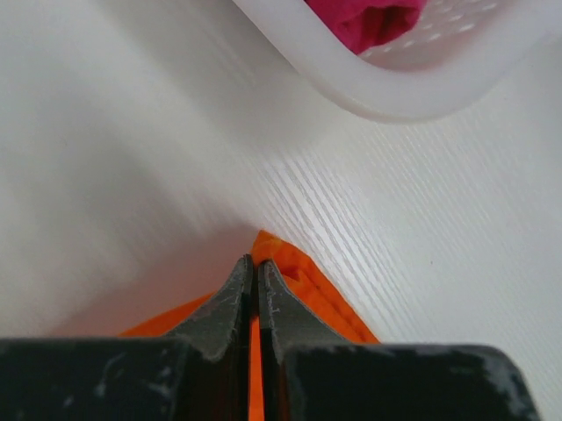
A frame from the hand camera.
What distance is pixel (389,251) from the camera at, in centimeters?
21.8 centimeters
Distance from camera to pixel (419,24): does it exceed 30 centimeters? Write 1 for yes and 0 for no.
0
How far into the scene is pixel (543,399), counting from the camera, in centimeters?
24.2 centimeters
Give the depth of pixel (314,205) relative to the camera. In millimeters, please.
209 millimeters
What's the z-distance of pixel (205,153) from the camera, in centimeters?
19.8 centimeters
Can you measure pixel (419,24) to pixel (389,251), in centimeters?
11.9 centimeters
